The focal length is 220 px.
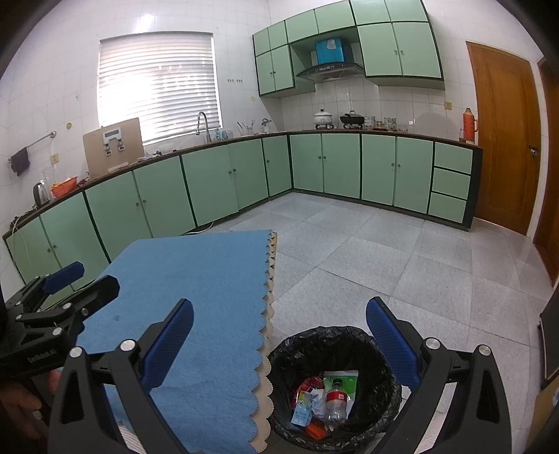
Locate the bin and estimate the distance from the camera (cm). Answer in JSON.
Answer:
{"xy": [335, 387], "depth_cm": 49.8}

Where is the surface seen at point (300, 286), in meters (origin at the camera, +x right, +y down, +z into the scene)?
(0.110, 0.262, 1.161)

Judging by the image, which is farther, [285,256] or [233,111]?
[233,111]

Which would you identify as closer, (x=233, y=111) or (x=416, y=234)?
(x=416, y=234)

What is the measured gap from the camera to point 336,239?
157.2cm

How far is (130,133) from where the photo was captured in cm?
134.1

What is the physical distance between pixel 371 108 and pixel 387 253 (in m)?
1.803

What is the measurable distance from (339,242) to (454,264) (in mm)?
880

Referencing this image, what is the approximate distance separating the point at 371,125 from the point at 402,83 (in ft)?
2.133

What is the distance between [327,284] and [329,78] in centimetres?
249.9

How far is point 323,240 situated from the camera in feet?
5.150

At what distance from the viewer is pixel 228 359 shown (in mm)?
278

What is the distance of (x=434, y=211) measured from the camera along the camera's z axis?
5.244ft

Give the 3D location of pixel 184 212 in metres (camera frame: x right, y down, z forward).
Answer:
(-0.843, -0.235, 1.750)

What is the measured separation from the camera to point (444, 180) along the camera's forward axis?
1411 mm

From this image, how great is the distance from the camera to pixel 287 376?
1.655 ft

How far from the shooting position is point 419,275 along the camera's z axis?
1091mm

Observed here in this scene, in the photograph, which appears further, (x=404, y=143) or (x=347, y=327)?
(x=404, y=143)
